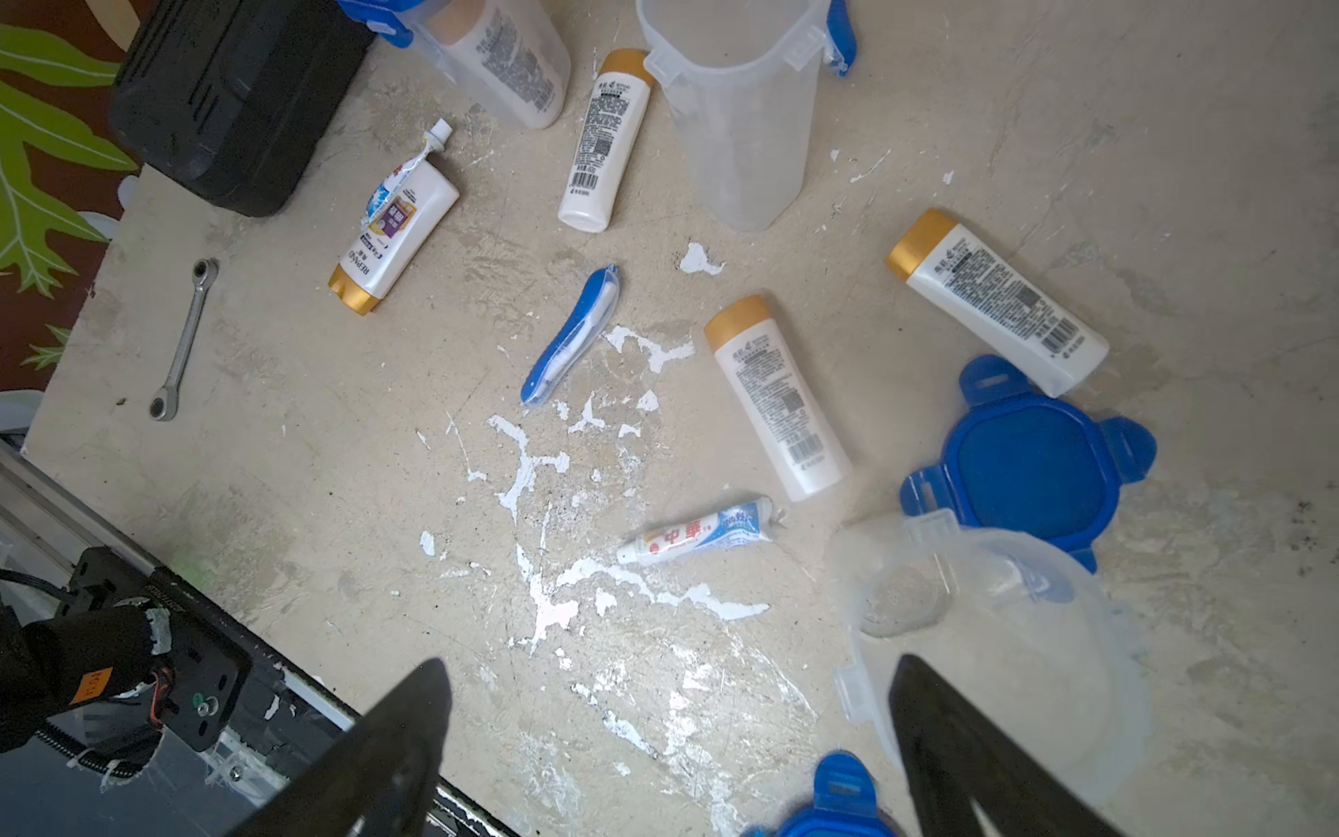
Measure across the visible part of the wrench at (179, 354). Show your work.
Actual size ≈ 14.1 cm
Opposite edges: (159, 420), (210, 259)
Size in pixels = √((210 - 159)² + (420 - 259)²) = 169 px
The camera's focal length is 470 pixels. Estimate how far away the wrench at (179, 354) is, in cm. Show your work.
Distance = focal length · actual size / size in pixels = 470 · 14.1 / 169 = 39.2 cm
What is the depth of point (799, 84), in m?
0.205
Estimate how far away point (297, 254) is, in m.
0.405
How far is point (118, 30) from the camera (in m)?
0.458
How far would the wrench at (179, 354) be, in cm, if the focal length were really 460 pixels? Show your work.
Distance = focal length · actual size / size in pixels = 460 · 14.1 / 169 = 38.4 cm
